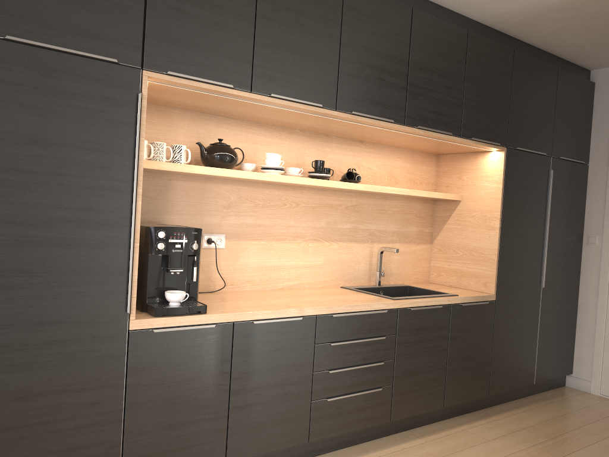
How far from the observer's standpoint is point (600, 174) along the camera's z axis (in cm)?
438

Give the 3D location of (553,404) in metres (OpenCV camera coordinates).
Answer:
(1.91, 1.35, 4.03)

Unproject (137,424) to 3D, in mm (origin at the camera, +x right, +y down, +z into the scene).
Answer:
(-719, 842, 2265)

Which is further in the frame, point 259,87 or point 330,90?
point 330,90

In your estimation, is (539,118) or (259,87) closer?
(259,87)

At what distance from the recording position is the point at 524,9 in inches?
130

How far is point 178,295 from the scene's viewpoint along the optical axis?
240cm

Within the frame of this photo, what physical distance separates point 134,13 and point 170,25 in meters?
0.16

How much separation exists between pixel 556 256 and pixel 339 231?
1.89 meters

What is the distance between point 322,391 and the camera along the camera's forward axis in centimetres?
287

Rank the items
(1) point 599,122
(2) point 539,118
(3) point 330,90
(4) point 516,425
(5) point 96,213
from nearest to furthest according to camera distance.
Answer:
(5) point 96,213 → (3) point 330,90 → (4) point 516,425 → (2) point 539,118 → (1) point 599,122

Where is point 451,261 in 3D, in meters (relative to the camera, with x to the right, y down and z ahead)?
(1.13, 0.25, 4.07)

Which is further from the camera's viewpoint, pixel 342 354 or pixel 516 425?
pixel 516 425

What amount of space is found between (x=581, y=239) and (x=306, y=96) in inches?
119

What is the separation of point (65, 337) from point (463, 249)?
2.88 meters

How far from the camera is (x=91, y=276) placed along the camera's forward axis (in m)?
2.12

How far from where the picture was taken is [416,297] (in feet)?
11.0

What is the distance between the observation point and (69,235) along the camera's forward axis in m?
2.06

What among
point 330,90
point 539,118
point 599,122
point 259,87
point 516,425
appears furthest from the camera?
point 599,122

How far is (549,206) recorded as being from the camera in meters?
4.10

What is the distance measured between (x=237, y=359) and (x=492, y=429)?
1946mm

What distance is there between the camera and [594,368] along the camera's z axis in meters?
4.36

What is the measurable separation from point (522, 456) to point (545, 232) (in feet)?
5.76
